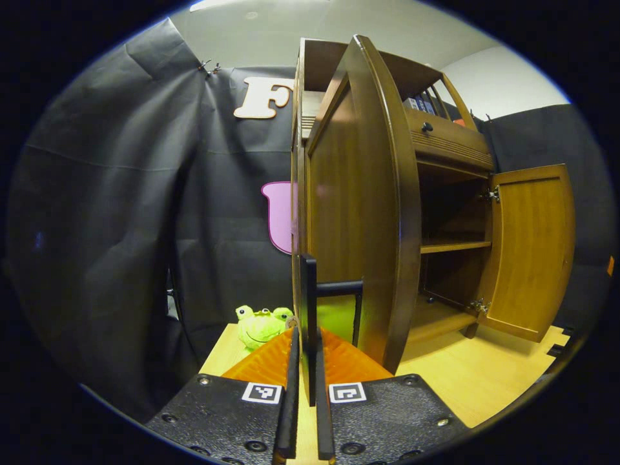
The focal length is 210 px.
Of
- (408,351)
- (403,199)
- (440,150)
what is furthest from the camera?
(408,351)

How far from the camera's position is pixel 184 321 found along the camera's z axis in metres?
0.506

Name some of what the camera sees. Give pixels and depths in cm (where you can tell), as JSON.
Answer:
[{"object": "green frog plush", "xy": [261, 325], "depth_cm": 39.9}, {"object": "light wooden floor", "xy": [477, 381]}]

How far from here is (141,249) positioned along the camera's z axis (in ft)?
1.134

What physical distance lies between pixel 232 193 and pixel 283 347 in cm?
62.9

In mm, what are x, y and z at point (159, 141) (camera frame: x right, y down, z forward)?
(-399, -278, 391)

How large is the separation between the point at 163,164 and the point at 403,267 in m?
0.566

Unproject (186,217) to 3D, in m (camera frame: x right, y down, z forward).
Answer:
(-0.367, -0.053, 0.538)

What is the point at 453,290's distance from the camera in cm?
56.9

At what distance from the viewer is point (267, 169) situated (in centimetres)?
66.3

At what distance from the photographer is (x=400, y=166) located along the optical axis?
0.101 meters

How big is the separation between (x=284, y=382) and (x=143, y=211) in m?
0.480

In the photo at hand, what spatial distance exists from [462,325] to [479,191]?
0.445 m

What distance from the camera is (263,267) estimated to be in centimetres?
66.1

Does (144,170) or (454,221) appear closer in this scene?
(144,170)

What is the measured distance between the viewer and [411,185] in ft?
0.336

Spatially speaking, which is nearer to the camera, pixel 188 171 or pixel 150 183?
pixel 150 183

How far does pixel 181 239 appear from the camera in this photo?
0.519m
